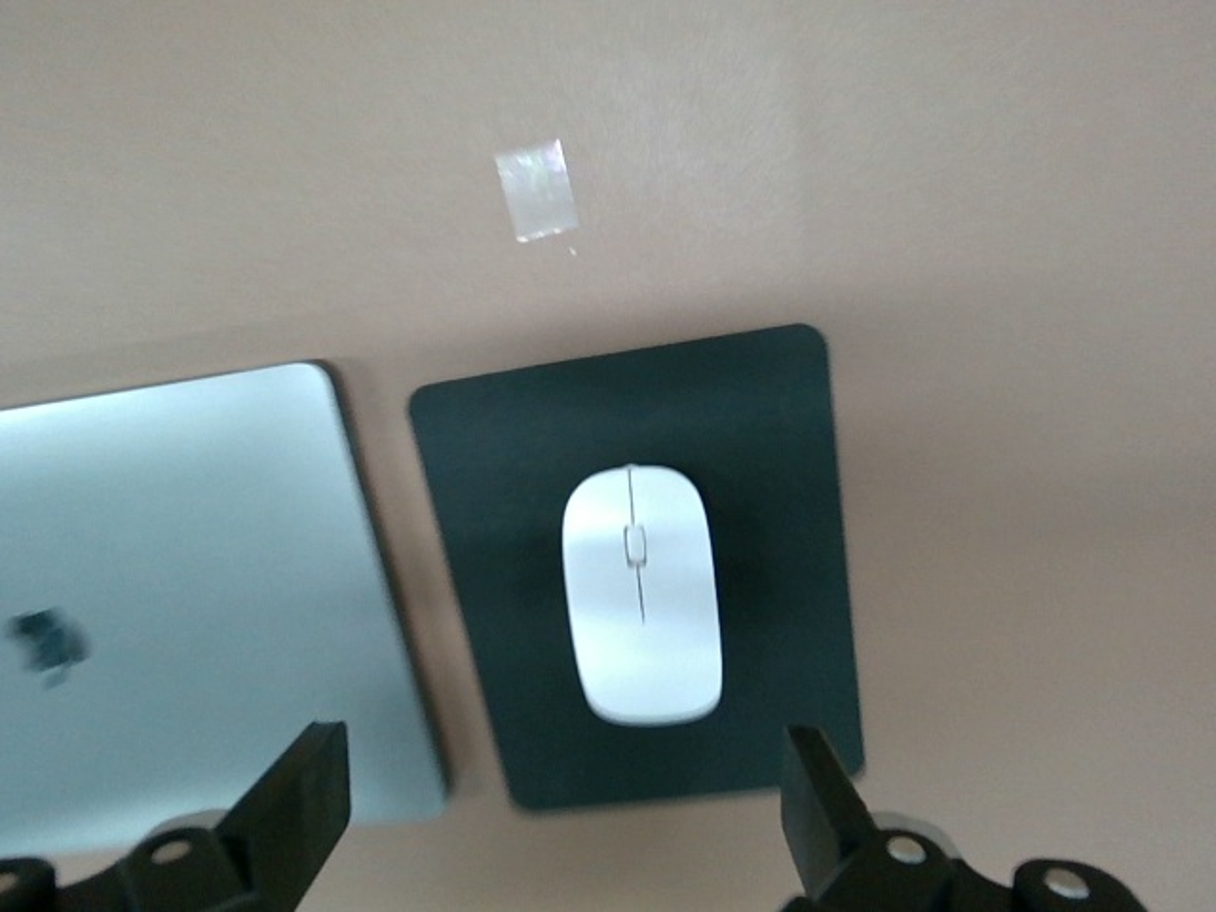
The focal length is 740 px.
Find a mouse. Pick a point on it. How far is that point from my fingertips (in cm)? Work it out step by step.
Where the fingertips would meet: pixel (567, 742), depth ≈ 16.4 cm
Mouse: pixel (635, 523), depth ≈ 28.5 cm
Ahead = object depth - fingertip depth = 28.5 - 16.4 = 12.1 cm
Right of the fingertips ≈ 1.9 cm
Down from the fingertips ≈ -3.9 cm
Distance = √(ahead² + right² + down²) = √(12.1² + 1.9² + (-3.9)²) = 12.9 cm
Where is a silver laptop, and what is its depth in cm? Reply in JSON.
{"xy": [196, 599], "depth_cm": 30.9}
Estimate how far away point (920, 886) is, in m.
0.096
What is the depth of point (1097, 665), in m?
0.308
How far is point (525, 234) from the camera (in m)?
0.269
